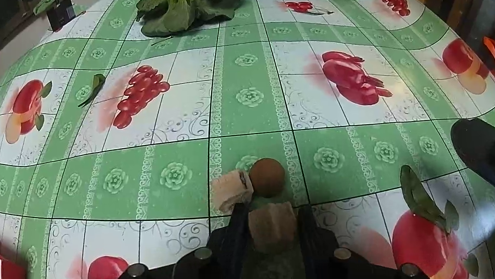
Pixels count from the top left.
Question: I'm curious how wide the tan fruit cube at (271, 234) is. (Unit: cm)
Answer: 2.3 cm.

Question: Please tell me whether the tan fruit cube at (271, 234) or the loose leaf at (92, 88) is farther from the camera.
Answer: The loose leaf.

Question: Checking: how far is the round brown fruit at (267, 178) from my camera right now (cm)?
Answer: 12.0 cm.

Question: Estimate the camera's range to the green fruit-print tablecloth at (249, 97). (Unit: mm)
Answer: 180 mm.

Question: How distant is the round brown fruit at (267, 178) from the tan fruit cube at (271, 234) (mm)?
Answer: 31 mm.

